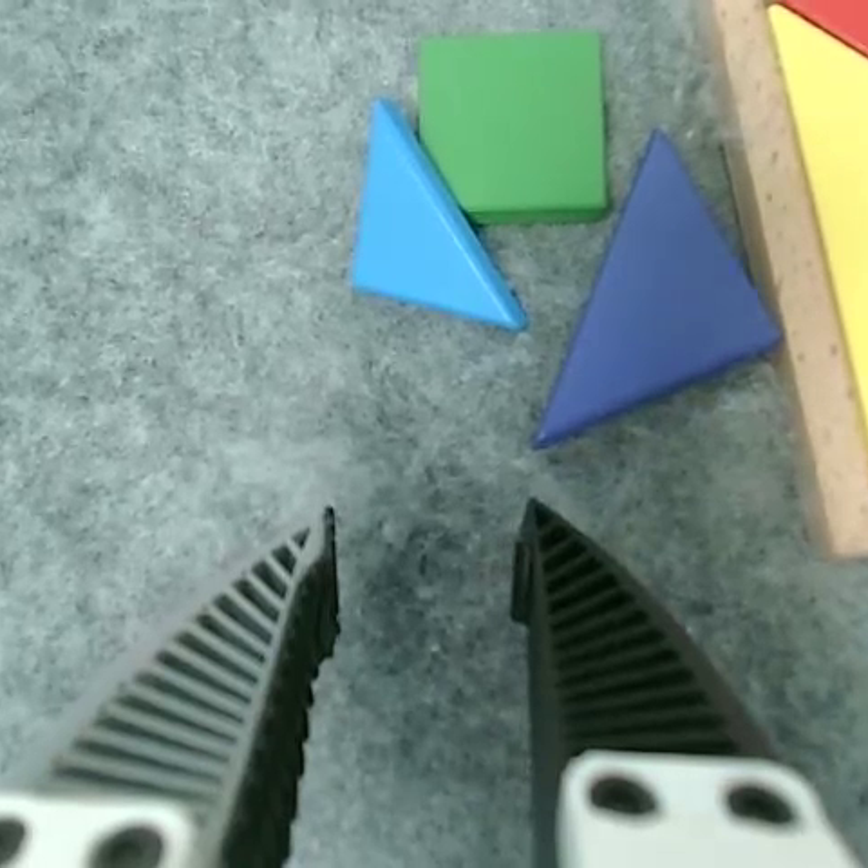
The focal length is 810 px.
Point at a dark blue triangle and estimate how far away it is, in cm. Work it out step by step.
Pixel: (655, 292)
Edges: (594, 288), (766, 354)
Size in pixels = sqrt((766 - 594)**2 + (354 - 288)**2) = 184 px
Actual size ~ 3.3 cm
Distance = focal length * actual size / size in pixels = 810 * 3.3 / 184 = 14.5 cm
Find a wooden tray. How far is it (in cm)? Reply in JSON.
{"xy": [818, 389], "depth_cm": 14.5}
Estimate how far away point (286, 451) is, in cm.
15.5
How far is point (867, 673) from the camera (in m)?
0.142
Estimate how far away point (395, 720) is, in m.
0.142
